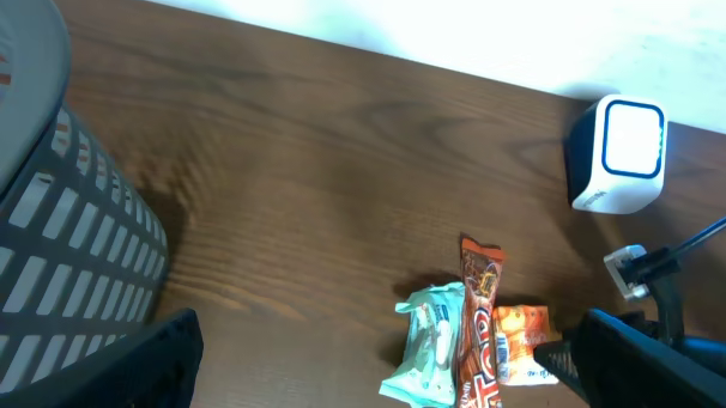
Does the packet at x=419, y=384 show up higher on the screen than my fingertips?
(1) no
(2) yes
(1) no

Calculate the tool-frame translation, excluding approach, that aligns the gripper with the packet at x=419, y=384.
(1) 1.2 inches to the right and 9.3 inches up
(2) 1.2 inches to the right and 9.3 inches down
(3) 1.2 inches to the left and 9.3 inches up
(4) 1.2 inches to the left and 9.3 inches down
(2) 1.2 inches to the right and 9.3 inches down

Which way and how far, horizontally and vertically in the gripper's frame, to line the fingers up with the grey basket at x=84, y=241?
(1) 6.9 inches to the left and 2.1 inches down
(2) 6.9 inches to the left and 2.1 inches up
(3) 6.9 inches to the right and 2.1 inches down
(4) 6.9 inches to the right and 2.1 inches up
(1) 6.9 inches to the left and 2.1 inches down

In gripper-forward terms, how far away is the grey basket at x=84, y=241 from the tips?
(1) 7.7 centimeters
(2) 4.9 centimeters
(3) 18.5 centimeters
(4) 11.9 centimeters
(4) 11.9 centimeters

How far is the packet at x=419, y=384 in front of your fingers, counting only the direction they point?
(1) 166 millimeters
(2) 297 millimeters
(1) 166 millimeters

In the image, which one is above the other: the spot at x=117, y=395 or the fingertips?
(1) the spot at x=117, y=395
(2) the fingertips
(2) the fingertips

